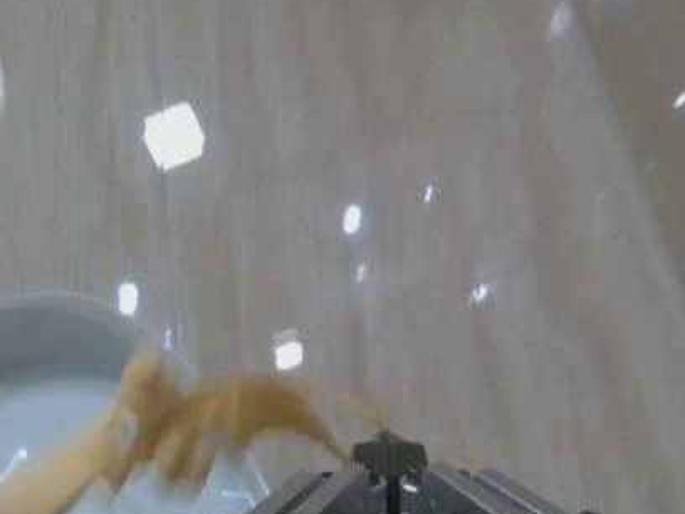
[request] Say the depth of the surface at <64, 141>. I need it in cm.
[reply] 40.8 centimetres
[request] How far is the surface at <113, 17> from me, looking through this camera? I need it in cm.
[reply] 44.1 centimetres
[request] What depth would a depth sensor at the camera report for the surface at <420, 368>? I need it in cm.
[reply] 34.0 centimetres
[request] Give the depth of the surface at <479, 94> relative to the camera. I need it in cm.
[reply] 39.6 centimetres
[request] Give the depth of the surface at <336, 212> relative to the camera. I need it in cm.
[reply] 37.4 centimetres
